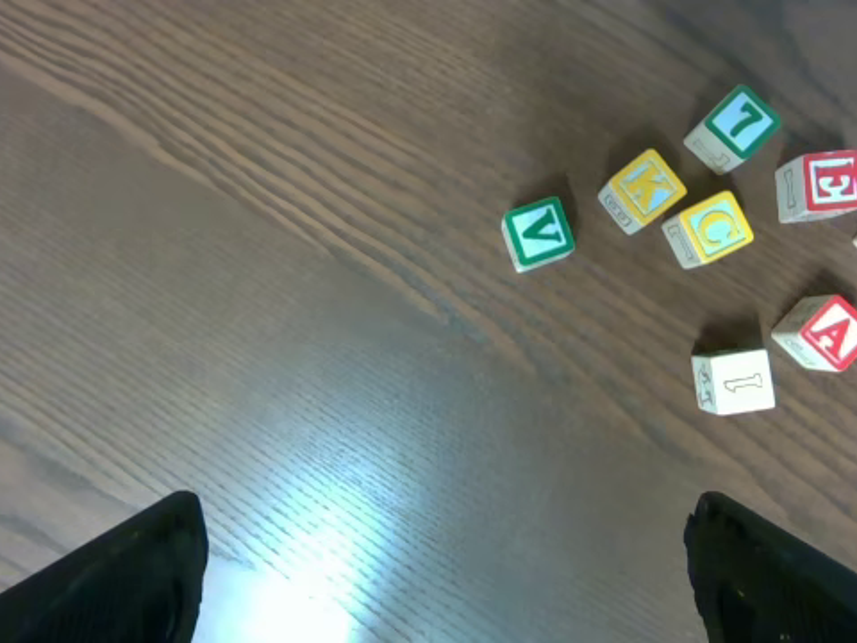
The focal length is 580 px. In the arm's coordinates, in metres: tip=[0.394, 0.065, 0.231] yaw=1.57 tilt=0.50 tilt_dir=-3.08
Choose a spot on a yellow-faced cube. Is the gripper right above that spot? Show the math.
Yellow-faced cube: pixel (645, 188)
Where the gripper would land: (453, 399)
Offset right in the image ≈ 0.099 m
Offset up in the image ≈ 0.113 m
Image right, in the arm's axes = (cos(yaw), sin(yaw)) = (cos(1.57), sin(1.57)) = (0.001, 1.000)
Image up, in the arm's axes = (-sin(yaw), cos(yaw)) = (-1.000, 0.001)
Move = offset right × image right + offset up × image up = 0.099 × (0.001, 1.000) + 0.113 × (-1.000, 0.001) = (-0.113, 0.099) m
Target = tip + move = (0.394, 0.065) + (-0.113, 0.099) = (0.281, 0.164) m
Distance to move = √((-0.113)² + 0.099²) = 0.150 m
Lined up (within 0.02 m)? 0.150 ≥ 0.02, so no
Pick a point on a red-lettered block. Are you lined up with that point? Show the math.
Red-lettered block: pixel (823, 331)
Where the gripper would land: (453, 399)
Offset right in the image ≈ 0.189 m
Offset up in the image ≈ 0.040 m
Image right, in the arm's axes = (cos(yaw), sin(yaw)) = (cos(1.57), sin(1.57)) = (0.001, 1.000)
Image up, in the arm's axes = (-sin(yaw), cos(yaw)) = (-1.000, 0.001)
Move = offset right × image right + offset up × image up = 0.189 × (0.001, 1.000) + 0.040 × (-1.000, 0.001) = (-0.040, 0.189) m
Target = tip + move = (0.394, 0.065) + (-0.040, 0.189) = (0.354, 0.254) m
Distance to move = √((-0.040)² + 0.189²) = 0.193 m
Lined up (within 0.02 m)? 0.193 ≥ 0.02, so no
